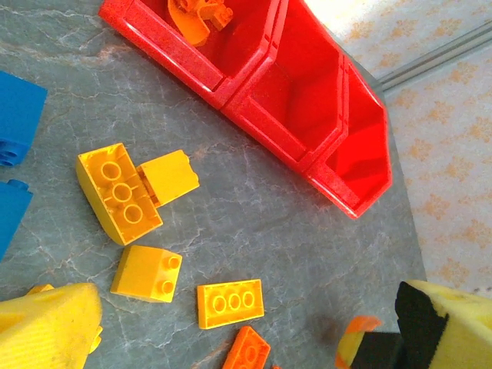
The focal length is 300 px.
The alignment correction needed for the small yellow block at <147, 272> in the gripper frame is 64mm to the left and 64mm down.
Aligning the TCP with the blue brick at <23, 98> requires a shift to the left.
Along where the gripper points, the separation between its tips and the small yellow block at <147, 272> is 81mm.
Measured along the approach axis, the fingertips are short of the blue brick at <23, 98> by 100mm.
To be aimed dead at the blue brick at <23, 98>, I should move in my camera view up.
